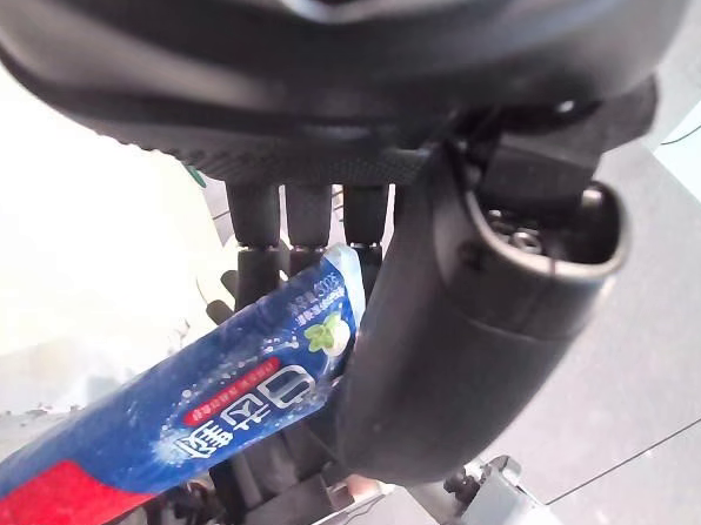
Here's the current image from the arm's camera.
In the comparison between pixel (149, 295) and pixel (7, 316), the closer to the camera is pixel (7, 316).
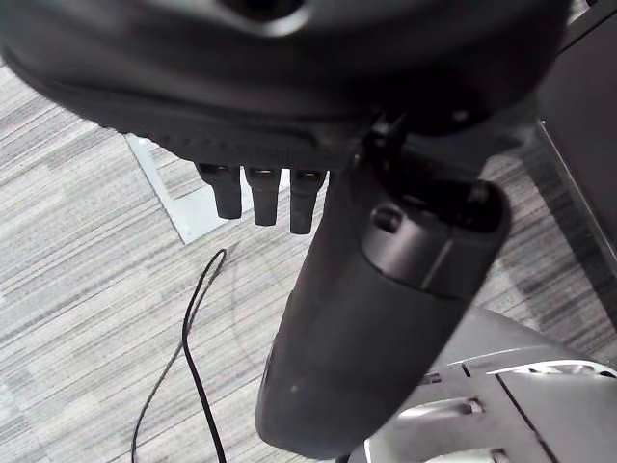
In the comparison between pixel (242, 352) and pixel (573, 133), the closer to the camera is pixel (573, 133).
